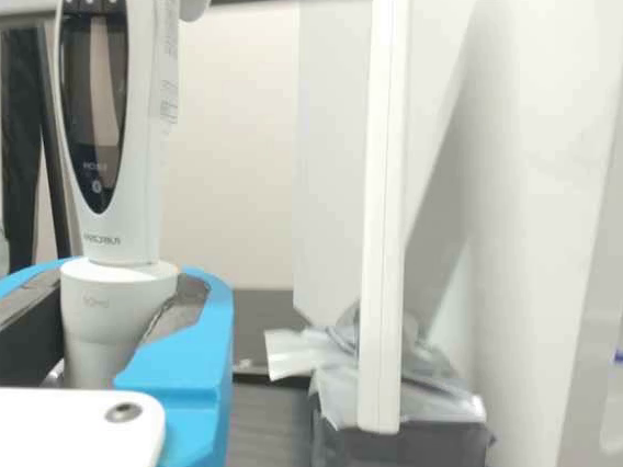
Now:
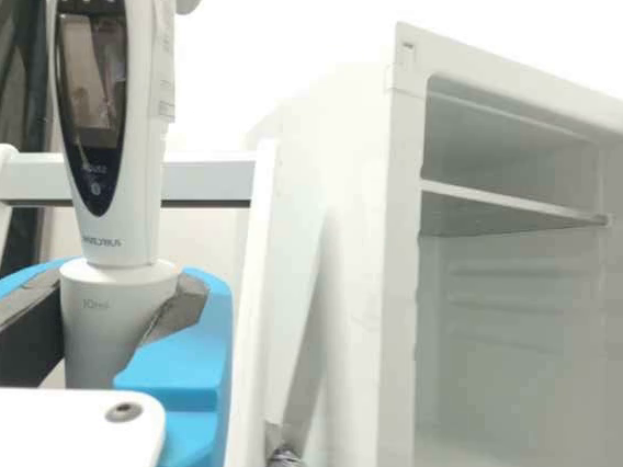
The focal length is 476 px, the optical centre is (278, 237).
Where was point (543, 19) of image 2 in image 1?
out of view
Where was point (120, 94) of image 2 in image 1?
moved
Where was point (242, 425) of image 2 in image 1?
[388, 325]
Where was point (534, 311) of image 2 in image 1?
out of view
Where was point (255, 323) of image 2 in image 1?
[393, 181]
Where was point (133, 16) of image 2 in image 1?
moved
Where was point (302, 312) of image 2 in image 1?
[423, 158]
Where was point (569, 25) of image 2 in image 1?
out of view
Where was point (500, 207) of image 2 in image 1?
out of view
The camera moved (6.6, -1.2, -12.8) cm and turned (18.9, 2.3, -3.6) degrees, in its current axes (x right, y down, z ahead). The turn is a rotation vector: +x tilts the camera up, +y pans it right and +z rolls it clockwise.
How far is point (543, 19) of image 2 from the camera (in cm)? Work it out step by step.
Match in image 1: out of view, so can't triangulate
Estimated depth ≈ 68.8 cm
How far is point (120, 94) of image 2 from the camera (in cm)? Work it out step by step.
Match in image 1: it moved, so can't triangulate
Estimated depth ≈ 10.1 cm
